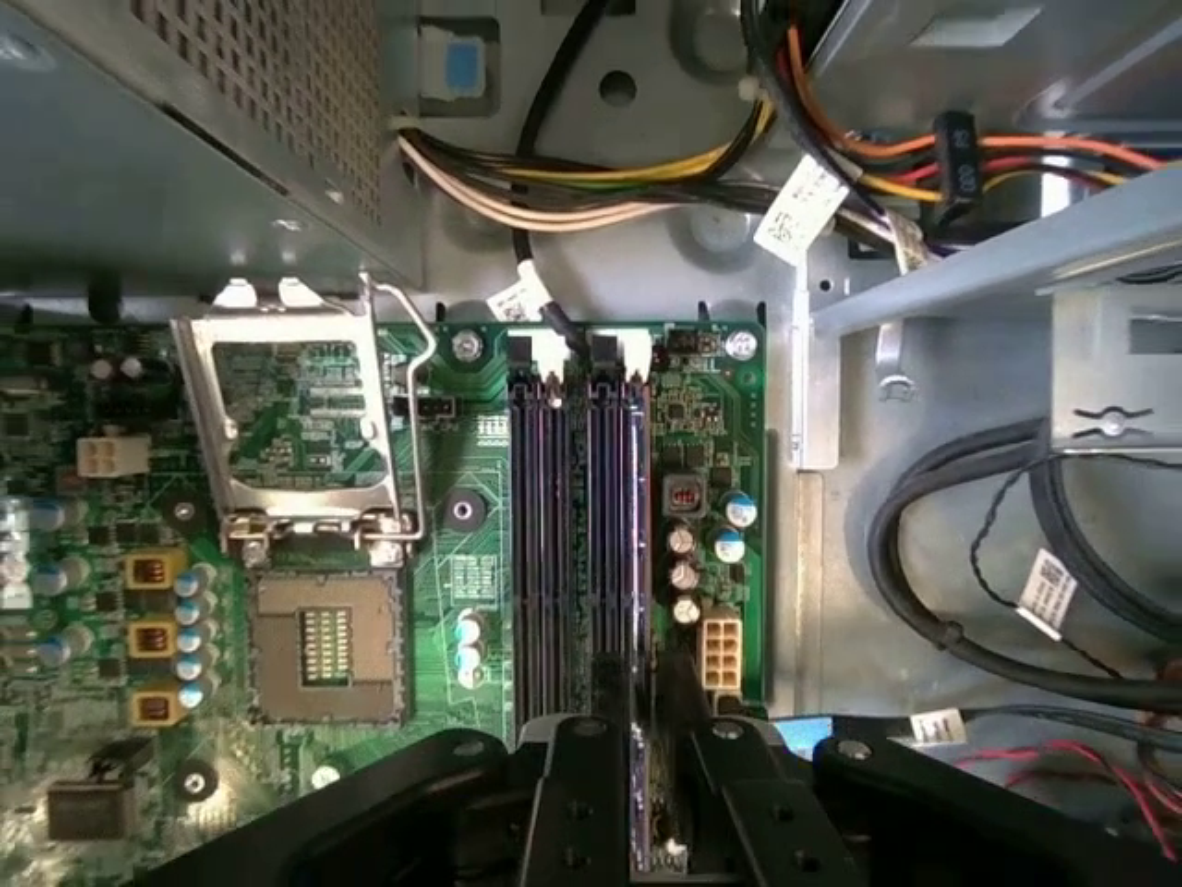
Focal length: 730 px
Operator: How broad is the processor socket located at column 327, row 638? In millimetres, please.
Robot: Something like 40 millimetres.
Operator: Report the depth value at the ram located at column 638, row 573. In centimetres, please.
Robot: 16.9 centimetres or so.
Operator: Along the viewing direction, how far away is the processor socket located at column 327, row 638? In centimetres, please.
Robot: Looks like 19.6 centimetres.
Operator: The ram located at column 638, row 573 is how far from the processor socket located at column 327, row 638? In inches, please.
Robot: Roughly 3.5 inches in a straight line.
